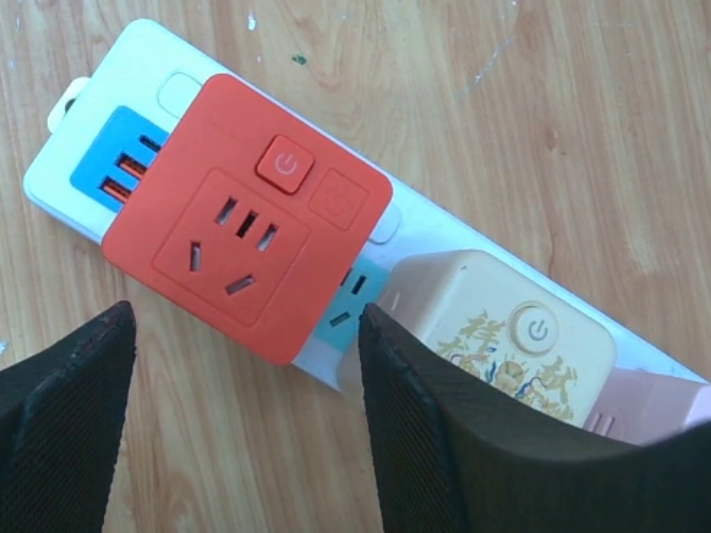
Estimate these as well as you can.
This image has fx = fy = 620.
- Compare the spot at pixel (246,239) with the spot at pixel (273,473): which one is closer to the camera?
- the spot at pixel (246,239)
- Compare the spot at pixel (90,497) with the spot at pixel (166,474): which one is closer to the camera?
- the spot at pixel (90,497)
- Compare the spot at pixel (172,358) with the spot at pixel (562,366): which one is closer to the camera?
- the spot at pixel (562,366)
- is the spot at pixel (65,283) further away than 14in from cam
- no
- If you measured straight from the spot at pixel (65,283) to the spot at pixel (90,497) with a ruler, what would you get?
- roughly 5.5in
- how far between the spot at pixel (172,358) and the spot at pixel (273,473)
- roughly 2.4in
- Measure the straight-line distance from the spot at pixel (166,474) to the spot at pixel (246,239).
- roughly 4.9in
